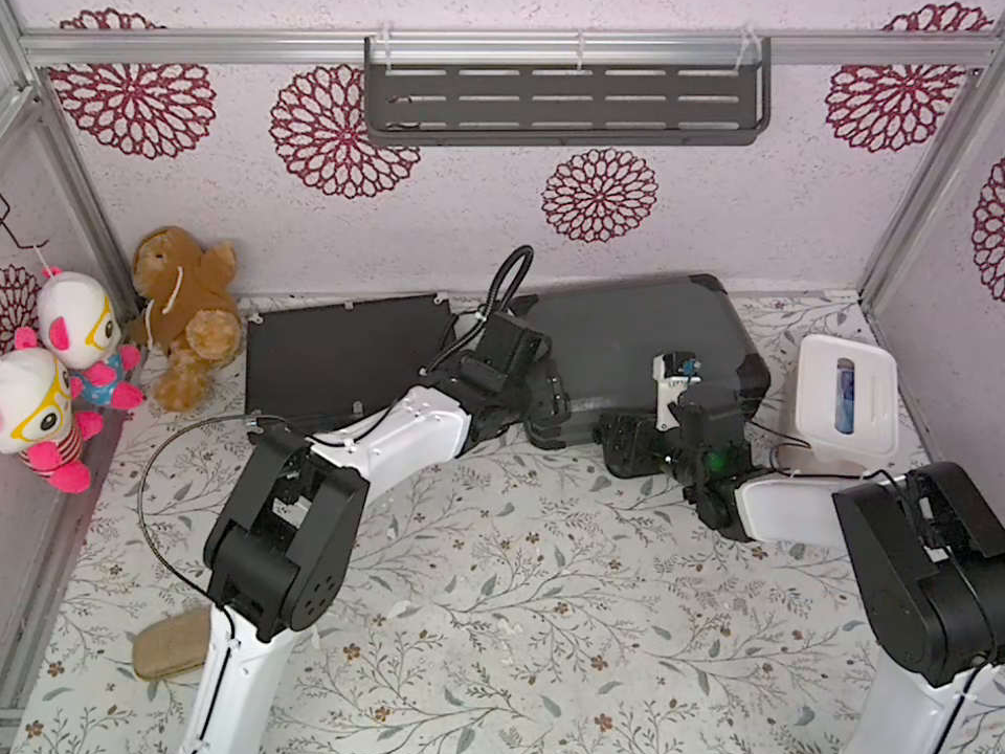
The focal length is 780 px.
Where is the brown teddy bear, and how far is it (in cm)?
(186, 287), 111.8 cm
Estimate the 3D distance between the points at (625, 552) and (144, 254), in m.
0.80
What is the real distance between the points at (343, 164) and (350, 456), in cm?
61.8
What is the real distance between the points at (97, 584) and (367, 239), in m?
0.60
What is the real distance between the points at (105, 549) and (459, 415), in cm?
53.8
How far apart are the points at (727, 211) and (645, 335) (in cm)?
26.4
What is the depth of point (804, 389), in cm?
102.4
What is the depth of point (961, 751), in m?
0.82
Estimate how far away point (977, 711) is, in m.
0.84
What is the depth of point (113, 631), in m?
0.90
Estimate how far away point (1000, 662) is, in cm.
53.2
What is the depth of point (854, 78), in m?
1.00
